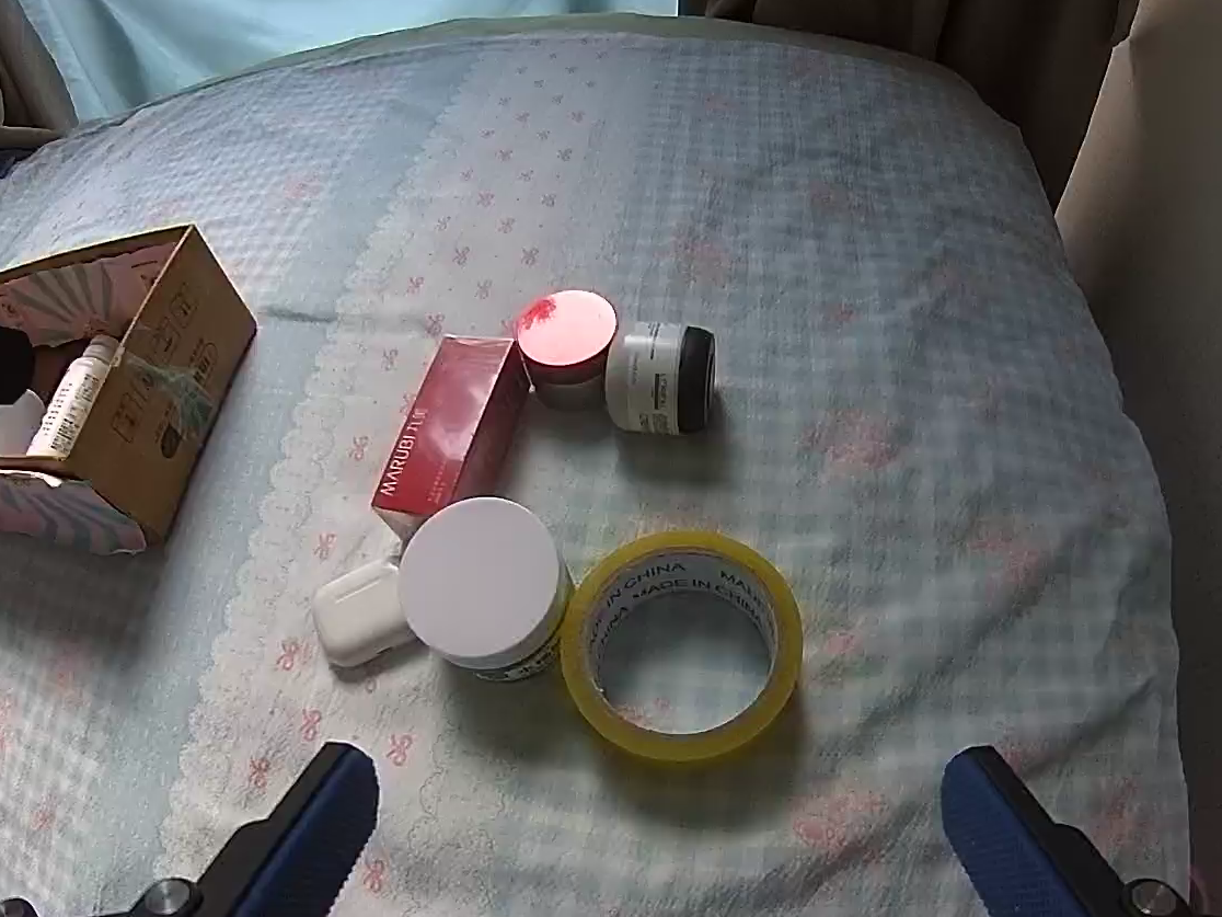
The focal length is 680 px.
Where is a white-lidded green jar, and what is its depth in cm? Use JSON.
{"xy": [483, 597], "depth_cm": 26.5}
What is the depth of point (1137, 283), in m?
0.51
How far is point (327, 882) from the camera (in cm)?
9.1
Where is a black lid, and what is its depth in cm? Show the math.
Position in the image: (696, 379)
Edges: (693, 432), (697, 327)
Size in the image = sqrt((697 - 693)^2 + (432 - 327)^2) = 105 px
Real size ≈ 5.2 cm
Distance = focal length * real size / size in the image = 680 * 5.2 / 105 = 33.7 cm
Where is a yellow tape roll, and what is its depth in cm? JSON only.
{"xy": [684, 644], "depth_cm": 30.7}
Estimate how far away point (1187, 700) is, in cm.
42.0
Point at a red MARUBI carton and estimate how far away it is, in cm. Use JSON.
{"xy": [450, 437], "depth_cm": 30.6}
